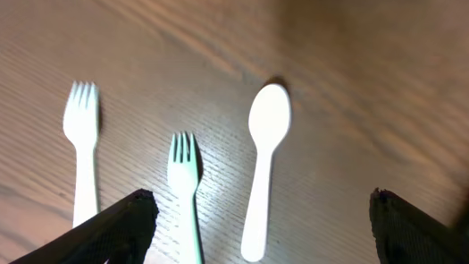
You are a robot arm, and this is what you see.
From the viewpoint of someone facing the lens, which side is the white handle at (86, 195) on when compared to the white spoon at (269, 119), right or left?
right
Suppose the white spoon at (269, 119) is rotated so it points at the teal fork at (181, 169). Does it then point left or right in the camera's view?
left
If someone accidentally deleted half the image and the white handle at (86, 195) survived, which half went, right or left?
right
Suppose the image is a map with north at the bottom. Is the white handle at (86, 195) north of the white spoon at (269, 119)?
yes
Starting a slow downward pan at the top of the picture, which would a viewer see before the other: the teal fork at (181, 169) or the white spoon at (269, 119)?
the white spoon
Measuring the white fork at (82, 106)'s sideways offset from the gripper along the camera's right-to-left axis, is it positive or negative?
positive
